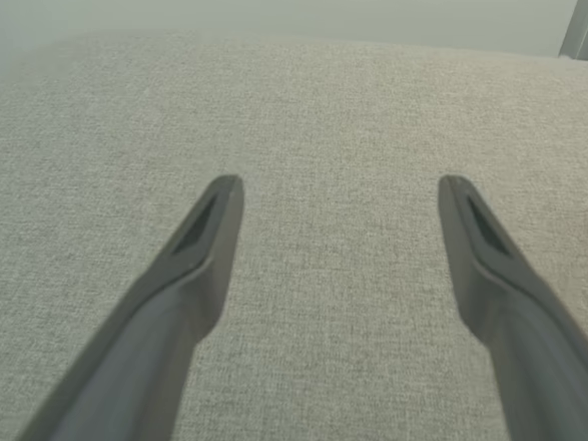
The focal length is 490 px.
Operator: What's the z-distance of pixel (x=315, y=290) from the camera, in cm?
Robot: 22.1
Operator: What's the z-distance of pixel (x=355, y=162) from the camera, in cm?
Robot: 28.3
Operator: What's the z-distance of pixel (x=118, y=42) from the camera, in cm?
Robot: 43.1
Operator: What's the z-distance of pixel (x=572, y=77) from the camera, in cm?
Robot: 38.0
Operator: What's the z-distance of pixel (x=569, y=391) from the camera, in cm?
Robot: 6.3
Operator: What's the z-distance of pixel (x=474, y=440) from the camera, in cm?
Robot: 17.9
